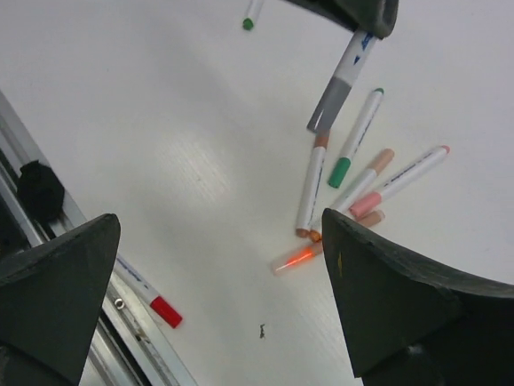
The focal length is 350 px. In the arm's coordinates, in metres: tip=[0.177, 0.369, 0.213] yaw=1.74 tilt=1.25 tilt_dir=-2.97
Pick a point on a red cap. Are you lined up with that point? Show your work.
Red cap: at (160, 305)
Going straight down, the gripper lands at: (227, 270)
Gap right in the picture: about -0.060 m
Gap up in the picture: about -0.030 m
Picture right, in the arm's axes = (cos(yaw), sin(yaw)) = (cos(1.74), sin(1.74)) = (-0.168, 0.986)
Picture up, in the arm's axes = (-sin(yaw), cos(yaw)) = (-0.986, -0.168)
Move = gap right * picture right + gap up * picture up = -0.060 * (-0.168, 0.986) + (-0.030) * (-0.986, -0.168) = (0.040, -0.054) m
Target = tip + move = (0.177, 0.369) + (0.040, -0.054) = (0.217, 0.315) m
Length of the move = sqrt(0.040^2 + (-0.054)^2) = 0.067 m
Lined up (within 0.02 m)? 0.067 >= 0.02, so no
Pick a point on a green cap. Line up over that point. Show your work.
Green cap: at (343, 164)
Going straight down, the gripper lands at: (227, 270)
Gap right in the picture: about 0.115 m
Gap up in the picture: about 0.101 m
Picture right, in the arm's axes = (cos(yaw), sin(yaw)) = (cos(1.74), sin(1.74)) = (-0.168, 0.986)
Picture up, in the arm's axes = (-sin(yaw), cos(yaw)) = (-0.986, -0.168)
Move = gap right * picture right + gap up * picture up = 0.115 * (-0.168, 0.986) + 0.101 * (-0.986, -0.168) = (-0.119, 0.096) m
Target = tip + move = (0.177, 0.369) + (-0.119, 0.096) = (0.058, 0.465) m
Length of the move = sqrt((-0.119)^2 + 0.096^2) = 0.153 m
Already lined up (within 0.02 m)? 0.153 >= 0.02, so no
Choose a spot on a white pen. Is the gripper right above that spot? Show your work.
White pen: at (359, 48)
Going straight down, the gripper lands at: (227, 270)
Gap right in the picture: about 0.074 m
Gap up in the picture: about 0.096 m
Picture right, in the arm's axes = (cos(yaw), sin(yaw)) = (cos(1.74), sin(1.74)) = (-0.168, 0.986)
Picture up, in the arm's axes = (-sin(yaw), cos(yaw)) = (-0.986, -0.168)
Move = gap right * picture right + gap up * picture up = 0.074 * (-0.168, 0.986) + 0.096 * (-0.986, -0.168) = (-0.107, 0.057) m
Target = tip + move = (0.177, 0.369) + (-0.107, 0.057) = (0.070, 0.426) m
Length of the move = sqrt((-0.107)^2 + 0.057^2) = 0.121 m
Lined up (within 0.02 m)? 0.121 >= 0.02, so no
